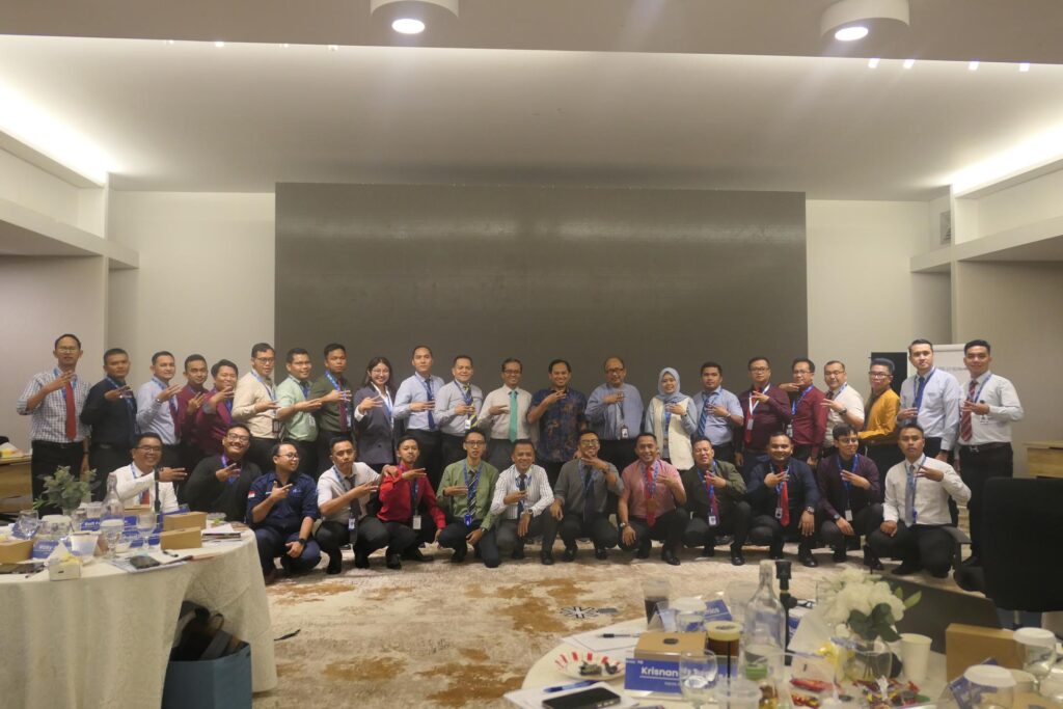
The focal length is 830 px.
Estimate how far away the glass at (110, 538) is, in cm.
340.5
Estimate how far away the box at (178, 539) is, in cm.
364.5
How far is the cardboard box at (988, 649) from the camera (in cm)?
196.5
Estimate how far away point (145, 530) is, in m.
3.56
